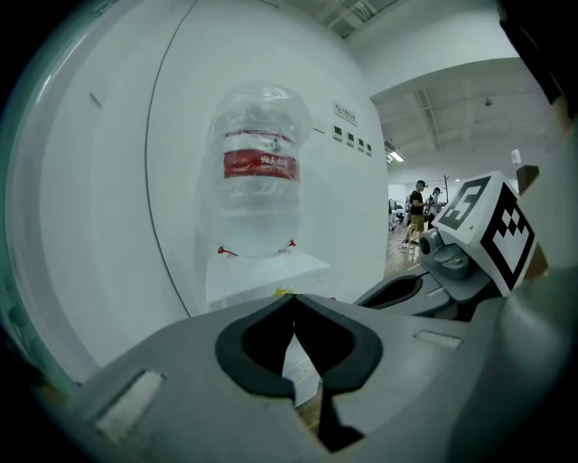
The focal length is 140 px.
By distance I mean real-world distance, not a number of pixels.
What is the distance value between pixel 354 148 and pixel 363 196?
0.35 metres

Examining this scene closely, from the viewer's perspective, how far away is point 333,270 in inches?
31.23

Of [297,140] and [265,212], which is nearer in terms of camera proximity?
[265,212]

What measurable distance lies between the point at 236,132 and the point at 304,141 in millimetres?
233

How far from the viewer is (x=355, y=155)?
0.84 metres

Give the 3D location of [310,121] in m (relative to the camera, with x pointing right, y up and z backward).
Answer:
(0.055, 0.321, -0.344)

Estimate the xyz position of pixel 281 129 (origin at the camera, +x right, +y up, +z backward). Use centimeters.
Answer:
(-2.4, 22.8, -27.2)

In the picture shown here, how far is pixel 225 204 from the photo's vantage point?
0.861ft

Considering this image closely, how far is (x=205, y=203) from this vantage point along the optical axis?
274 mm

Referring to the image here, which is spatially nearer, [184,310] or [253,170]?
[253,170]

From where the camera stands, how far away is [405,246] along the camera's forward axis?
8.739 feet

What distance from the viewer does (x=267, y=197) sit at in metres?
0.28

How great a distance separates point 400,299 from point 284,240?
0.976 feet

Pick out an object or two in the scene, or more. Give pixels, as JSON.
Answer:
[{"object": "curved white wall", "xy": [108, 180]}]

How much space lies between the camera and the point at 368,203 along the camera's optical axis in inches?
37.55

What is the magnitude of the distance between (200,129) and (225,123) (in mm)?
249

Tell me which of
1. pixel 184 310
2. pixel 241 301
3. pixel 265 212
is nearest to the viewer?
pixel 241 301

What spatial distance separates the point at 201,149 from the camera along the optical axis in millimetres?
380
